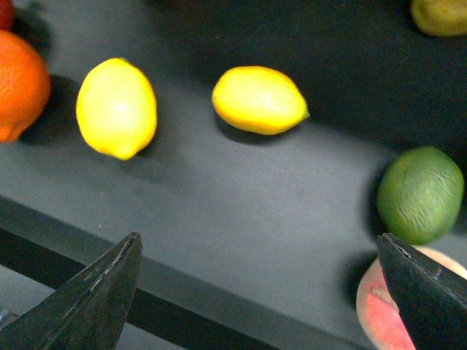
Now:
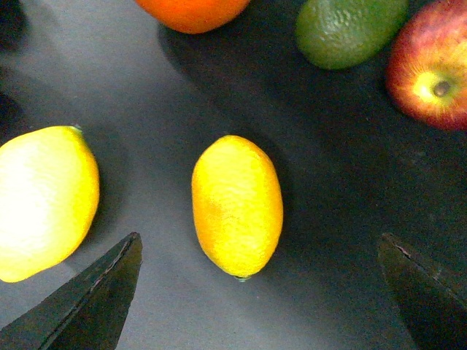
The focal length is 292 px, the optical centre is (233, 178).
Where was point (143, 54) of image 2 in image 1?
[135, 27]
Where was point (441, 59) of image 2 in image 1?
out of view
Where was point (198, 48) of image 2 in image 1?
[169, 10]
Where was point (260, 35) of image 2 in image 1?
out of view
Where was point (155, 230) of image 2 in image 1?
[194, 121]
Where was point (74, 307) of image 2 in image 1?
on the gripper
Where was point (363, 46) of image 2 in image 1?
out of view
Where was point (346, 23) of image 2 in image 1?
out of view
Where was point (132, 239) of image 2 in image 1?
on the gripper
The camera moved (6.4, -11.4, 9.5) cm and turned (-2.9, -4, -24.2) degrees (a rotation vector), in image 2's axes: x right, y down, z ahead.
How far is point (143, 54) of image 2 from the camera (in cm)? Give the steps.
Same point in image 1: (135, 27)
Lens distortion: small
Corrected for the turn = (135, 27) rotated by (2.9, 4, 24.2) degrees = (228, -13)
Shift in x = 228 - 143 = 85 px
Pixels from centre = 228 - 233 = -5 px
Depth = (focal length * move right - pixels from centre * move ahead) / shift = (292 * 6.4 - (-5) * 9.5) / 85 = (1868.8 - (-47.5)) / 85 = 1916.3 / 85 = 22.5 cm
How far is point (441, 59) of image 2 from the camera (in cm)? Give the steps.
Same point in image 1: out of view, so can't triangulate
Depth: about 15.3 cm
